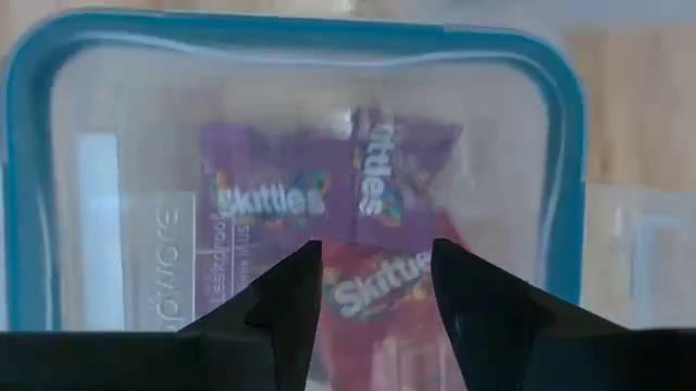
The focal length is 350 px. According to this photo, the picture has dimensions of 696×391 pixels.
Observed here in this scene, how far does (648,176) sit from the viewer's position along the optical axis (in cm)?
17.9

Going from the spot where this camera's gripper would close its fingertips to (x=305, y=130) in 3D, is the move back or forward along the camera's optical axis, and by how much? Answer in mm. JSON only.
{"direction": "forward", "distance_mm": 60}

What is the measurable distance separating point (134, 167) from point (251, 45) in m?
0.080

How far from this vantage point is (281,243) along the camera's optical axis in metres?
0.169

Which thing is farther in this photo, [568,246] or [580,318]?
[568,246]

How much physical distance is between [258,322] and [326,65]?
5.43 inches

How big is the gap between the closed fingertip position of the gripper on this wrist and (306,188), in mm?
70

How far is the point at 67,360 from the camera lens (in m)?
0.035

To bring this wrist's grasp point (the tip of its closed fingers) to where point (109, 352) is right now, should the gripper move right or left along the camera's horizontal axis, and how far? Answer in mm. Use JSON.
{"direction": "left", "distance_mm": 34}

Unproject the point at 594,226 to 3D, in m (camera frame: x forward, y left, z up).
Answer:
(0.179, -0.127, -0.015)

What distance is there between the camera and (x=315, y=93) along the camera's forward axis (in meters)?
0.169

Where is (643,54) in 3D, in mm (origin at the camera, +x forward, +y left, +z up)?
(177, -151, 72)

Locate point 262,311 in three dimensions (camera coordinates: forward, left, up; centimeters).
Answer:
(6.4, 1.5, -2.1)

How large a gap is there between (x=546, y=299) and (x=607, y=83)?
16.2 cm

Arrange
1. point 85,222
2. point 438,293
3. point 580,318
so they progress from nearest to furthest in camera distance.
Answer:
point 580,318, point 438,293, point 85,222

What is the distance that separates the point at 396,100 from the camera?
6.74 inches

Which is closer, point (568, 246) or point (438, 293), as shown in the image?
point (438, 293)

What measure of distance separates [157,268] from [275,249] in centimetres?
5.7

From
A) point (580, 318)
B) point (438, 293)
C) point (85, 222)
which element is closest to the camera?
point (580, 318)

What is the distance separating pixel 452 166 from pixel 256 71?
0.105 meters

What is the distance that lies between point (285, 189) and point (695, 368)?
149 millimetres

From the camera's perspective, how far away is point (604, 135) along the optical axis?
0.177 m

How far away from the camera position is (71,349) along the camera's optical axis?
3.5 cm

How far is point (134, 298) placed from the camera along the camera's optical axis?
0.167 meters

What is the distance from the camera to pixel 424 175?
17.3 cm

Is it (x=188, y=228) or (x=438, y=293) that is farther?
(x=188, y=228)

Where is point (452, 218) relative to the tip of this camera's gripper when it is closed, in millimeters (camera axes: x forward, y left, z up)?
(65, -43, 8)
